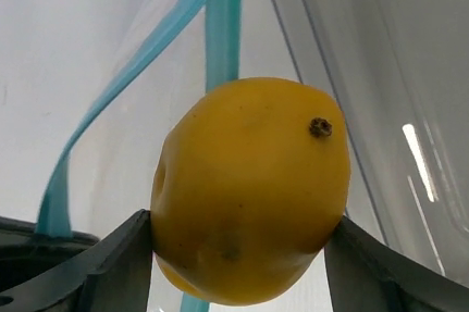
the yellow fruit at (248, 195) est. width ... 5.7 cm
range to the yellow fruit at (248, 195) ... 10.9 cm
